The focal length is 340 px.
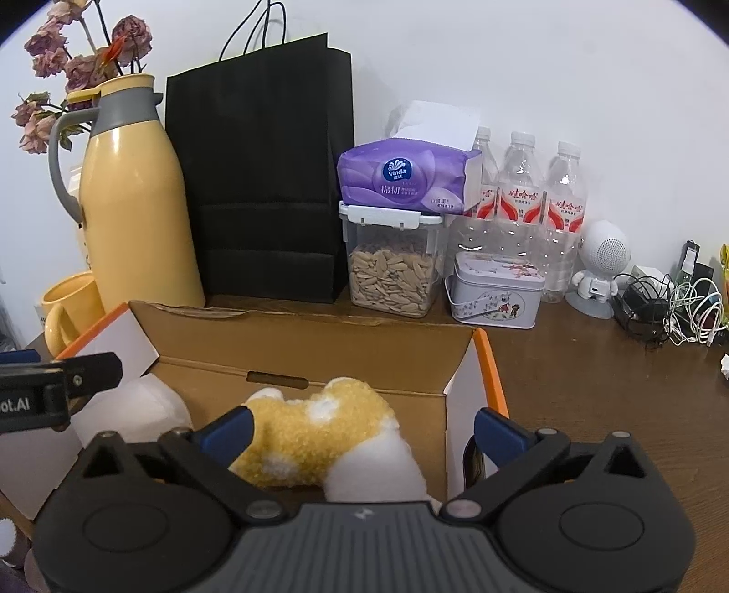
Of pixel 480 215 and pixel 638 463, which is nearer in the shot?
pixel 638 463

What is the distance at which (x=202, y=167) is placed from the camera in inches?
14.79

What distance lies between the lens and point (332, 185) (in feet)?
1.16

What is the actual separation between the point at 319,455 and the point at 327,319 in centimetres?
10.9

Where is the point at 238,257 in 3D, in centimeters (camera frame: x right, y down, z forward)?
(-17.0, -9.5, 42.4)

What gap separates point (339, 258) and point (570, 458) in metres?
0.36

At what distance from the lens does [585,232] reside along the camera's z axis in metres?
0.38

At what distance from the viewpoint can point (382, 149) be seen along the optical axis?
0.32 m

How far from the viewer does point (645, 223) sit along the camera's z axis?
37.6cm

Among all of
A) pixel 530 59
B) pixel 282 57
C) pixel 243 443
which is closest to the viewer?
pixel 243 443

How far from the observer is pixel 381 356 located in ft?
0.86

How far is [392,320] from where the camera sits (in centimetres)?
24.7

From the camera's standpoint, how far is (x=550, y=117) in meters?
0.34

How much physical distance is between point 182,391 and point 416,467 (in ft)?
0.73

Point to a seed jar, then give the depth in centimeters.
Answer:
(392, 274), 37.1 centimeters

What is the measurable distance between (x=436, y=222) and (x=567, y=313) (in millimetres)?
242

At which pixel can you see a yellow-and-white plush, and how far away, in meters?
(319, 429), 0.182 meters

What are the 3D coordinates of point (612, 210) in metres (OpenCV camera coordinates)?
(0.369, -0.177, 0.385)

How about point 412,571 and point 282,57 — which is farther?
point 282,57
